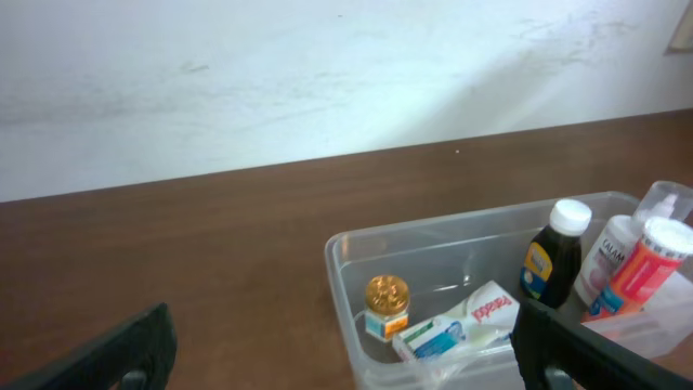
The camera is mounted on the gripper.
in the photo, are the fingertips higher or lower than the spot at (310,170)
Lower.

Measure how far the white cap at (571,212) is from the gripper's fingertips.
Around 29.4 centimetres.

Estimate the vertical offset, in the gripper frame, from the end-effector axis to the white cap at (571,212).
7.8 centimetres down.

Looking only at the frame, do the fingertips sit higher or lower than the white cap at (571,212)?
Lower.

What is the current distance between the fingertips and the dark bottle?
Around 30.4 centimetres.

